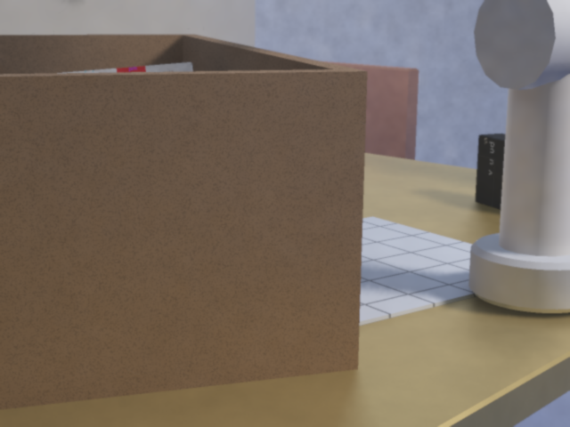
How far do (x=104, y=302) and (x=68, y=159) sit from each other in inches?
3.03

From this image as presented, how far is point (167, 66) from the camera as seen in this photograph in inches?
28.98

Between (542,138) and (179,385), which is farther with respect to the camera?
(542,138)

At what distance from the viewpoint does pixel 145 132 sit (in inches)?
20.08

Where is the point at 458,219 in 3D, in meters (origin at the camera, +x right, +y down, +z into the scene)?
(0.164, 0.005, 0.956)

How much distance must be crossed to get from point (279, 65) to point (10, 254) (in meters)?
0.22

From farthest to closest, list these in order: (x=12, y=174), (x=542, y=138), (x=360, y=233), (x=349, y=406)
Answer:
(x=542, y=138)
(x=360, y=233)
(x=349, y=406)
(x=12, y=174)

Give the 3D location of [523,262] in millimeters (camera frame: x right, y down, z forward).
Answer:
(158, 33, 670)

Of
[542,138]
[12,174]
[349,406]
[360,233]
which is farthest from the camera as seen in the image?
[542,138]

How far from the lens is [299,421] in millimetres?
509

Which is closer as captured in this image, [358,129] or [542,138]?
[358,129]

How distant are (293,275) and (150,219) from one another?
87 mm

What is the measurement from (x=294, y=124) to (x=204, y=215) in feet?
0.22

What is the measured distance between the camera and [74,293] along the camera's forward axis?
0.52m

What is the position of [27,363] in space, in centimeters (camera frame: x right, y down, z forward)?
(-13.2, 7.7, 51.6)

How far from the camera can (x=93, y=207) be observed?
1.673 ft

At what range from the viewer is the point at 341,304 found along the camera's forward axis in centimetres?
56.6

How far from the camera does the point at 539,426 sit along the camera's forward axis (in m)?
2.42

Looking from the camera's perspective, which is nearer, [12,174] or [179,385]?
[12,174]

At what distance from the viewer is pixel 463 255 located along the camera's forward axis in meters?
0.81

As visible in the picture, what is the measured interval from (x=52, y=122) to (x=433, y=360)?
0.26 meters

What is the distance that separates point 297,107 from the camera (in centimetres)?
53.3

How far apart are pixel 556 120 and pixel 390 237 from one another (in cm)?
24.2
